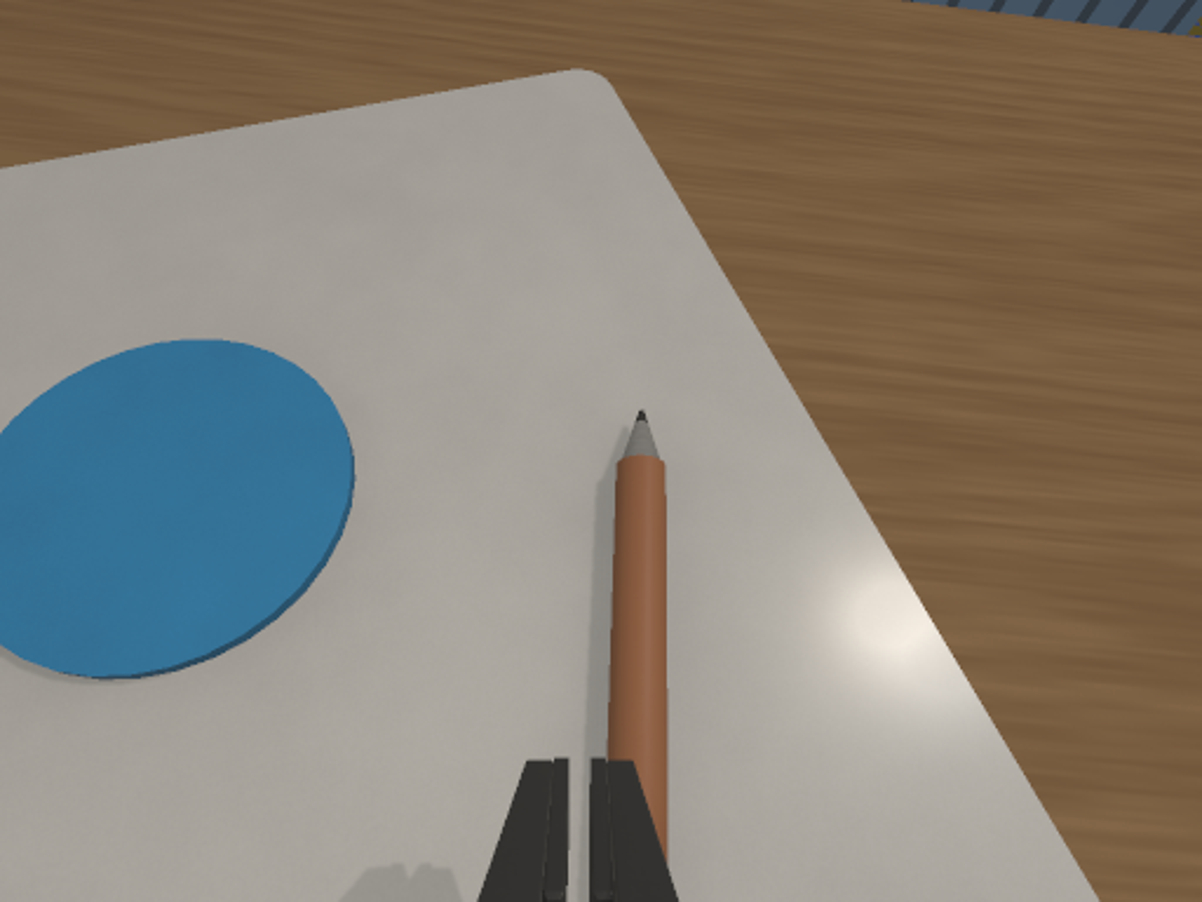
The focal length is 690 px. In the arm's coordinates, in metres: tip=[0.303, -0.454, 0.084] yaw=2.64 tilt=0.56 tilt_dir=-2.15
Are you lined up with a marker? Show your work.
Marker: at (639, 623)
Where the gripper would land: (568, 806)
Gap right in the image: about 0.014 m
Gap up in the image: about 0.035 m
Image right, in the arm's axes = (cos(yaw), sin(yaw)) = (cos(2.64), sin(2.64)) = (-0.877, 0.481)
Image up, in the arm's axes = (-sin(yaw), cos(yaw)) = (-0.481, -0.877)
Move = gap right * image right + gap up * image up = 0.014 * (-0.877, 0.481) + 0.035 * (-0.481, -0.877) = (-0.029, -0.024) m
Target = tip + move = (0.303, -0.454) + (-0.029, -0.024) = (0.274, -0.478) m
Distance to move = sqrt((-0.029)^2 + (-0.024)^2) = 0.038 m
Lined up (within 0.02 m)? 0.038 >= 0.02, so no
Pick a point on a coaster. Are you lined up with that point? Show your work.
Coaster: at (165, 506)
Where the gripper would land: (568, 806)
Gap right in the image: about -0.095 m
Gap up in the image: about 0.062 m
Image right, in the arm's axes = (cos(yaw), sin(yaw)) = (cos(2.64), sin(2.64)) = (-0.877, 0.481)
Image up, in the arm's axes = (-sin(yaw), cos(yaw)) = (-0.481, -0.877)
Move = gap right * image right + gap up * image up = -0.095 * (-0.877, 0.481) + 0.062 * (-0.481, -0.877) = (0.053, -0.100) m
Target = tip + move = (0.303, -0.454) + (0.053, -0.100) = (0.356, -0.554) m
Distance to move = sqrt(0.053^2 + (-0.100)^2) = 0.113 m
Lined up (within 0.02 m)? 0.113 >= 0.02, so no
